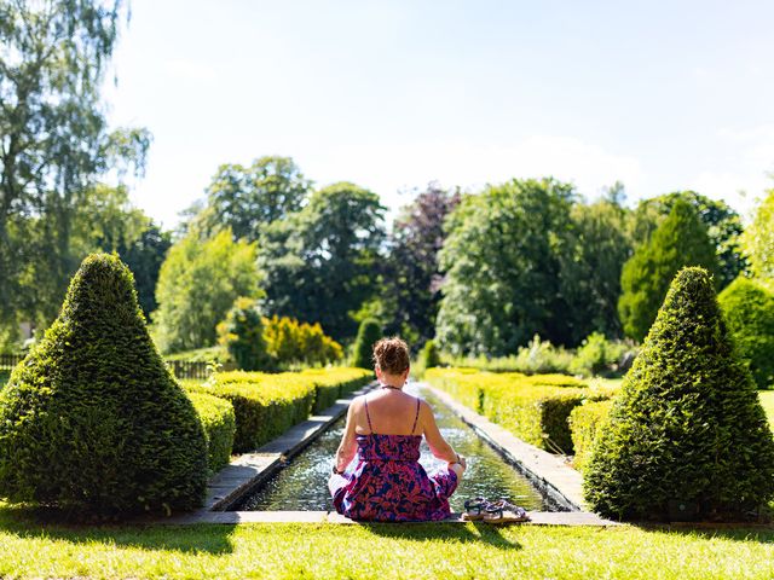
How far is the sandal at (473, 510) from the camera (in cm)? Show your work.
Edge pixels: (463, 504), (487, 504)
True size ≈ 16.4 cm
Apparent size = 487 − 463 = 24 px
Focal length ≈ 740 px
Distance = focal length × true size ÷ apparent size = 740 × 16.4 ÷ 24 = 505.7 cm
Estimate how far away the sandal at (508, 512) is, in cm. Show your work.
Edge pixels: (482, 517), (528, 516)
True size ≈ 31.2 cm
Apparent size = √((528 − 482)² + (517 − 516)²) = 46 px
Distance = focal length × true size ÷ apparent size = 740 × 31.2 ÷ 46 = 501.9 cm
